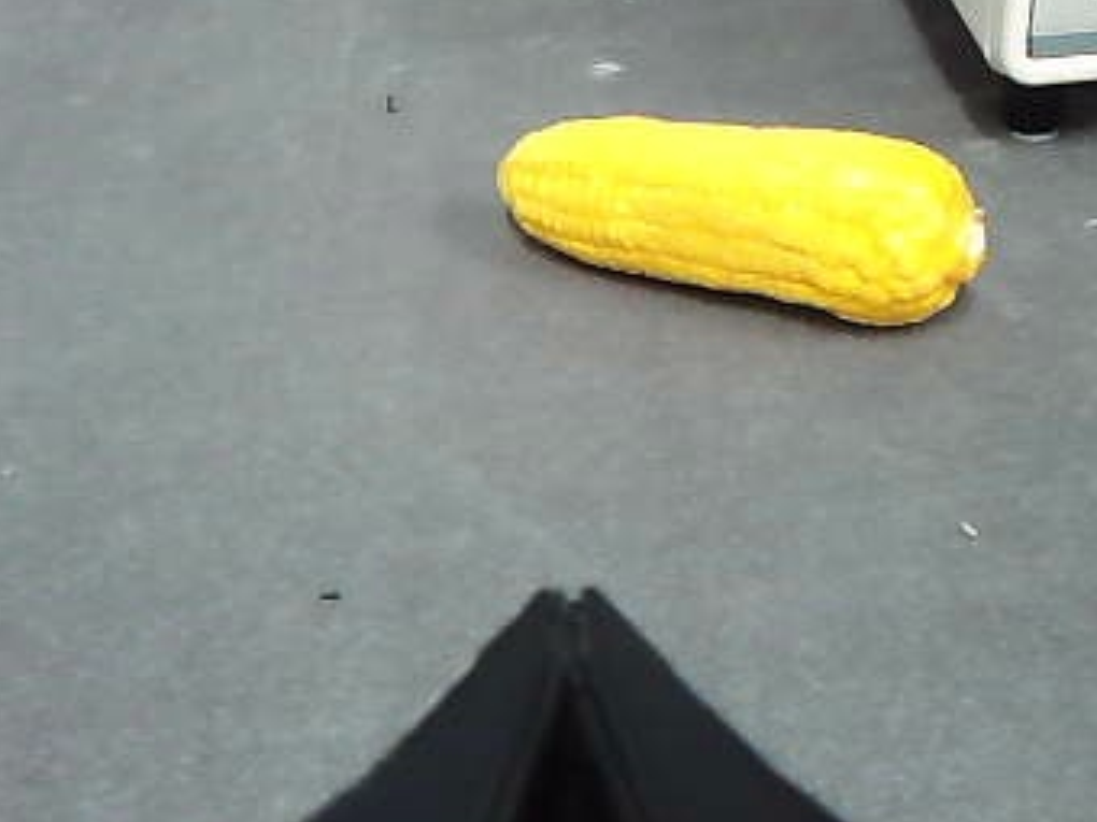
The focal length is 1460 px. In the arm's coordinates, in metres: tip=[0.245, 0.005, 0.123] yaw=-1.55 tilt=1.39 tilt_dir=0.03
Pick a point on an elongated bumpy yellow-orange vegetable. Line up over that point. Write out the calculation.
Elongated bumpy yellow-orange vegetable: at (859, 227)
Where the gripper would land: below the image
Gap right in the image ≈ 0.063 m
Gap up in the image ≈ 0.219 m
Image right, in the arm's axes = (cos(yaw), sin(yaw)) = (cos(-1.55), sin(-1.55)) = (0.021, -1.000)
Image up, in the arm's axes = (-sin(yaw), cos(yaw)) = (1.000, 0.021)
Move = gap right × image right + gap up × image up = 0.063 × (0.021, -1.000) + 0.219 × (1.000, 0.021) = (0.220, -0.058) m
Target = tip + move = (0.245, 0.005) + (0.220, -0.058) = (0.465, -0.053) m
Length of the move = √(0.220² + (-0.058)²) = 0.228 m
Already lined up (within 0.02 m)? 0.228 ≥ 0.02, so no
